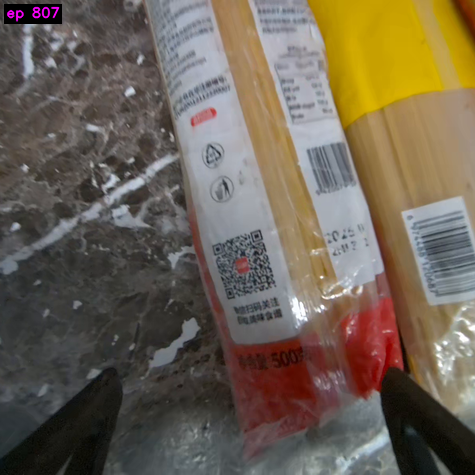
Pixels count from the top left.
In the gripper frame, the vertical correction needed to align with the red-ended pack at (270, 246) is 3.3 cm up.
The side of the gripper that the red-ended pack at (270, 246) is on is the right.
